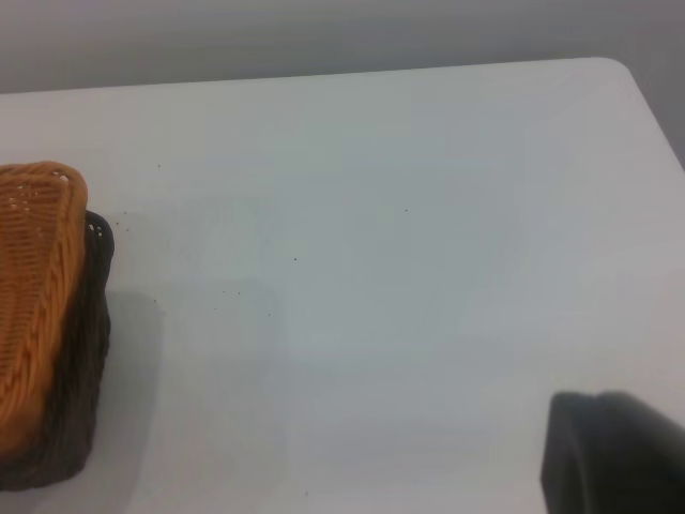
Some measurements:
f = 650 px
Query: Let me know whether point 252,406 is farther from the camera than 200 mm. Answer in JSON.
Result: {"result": true}
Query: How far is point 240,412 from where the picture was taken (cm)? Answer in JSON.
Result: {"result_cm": 40.6}
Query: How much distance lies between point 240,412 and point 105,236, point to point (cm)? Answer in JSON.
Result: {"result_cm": 13.5}
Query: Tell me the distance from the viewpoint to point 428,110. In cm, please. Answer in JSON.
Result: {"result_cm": 57.9}
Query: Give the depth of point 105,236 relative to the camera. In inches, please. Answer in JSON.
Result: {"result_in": 15.5}
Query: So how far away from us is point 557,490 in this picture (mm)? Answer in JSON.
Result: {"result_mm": 119}
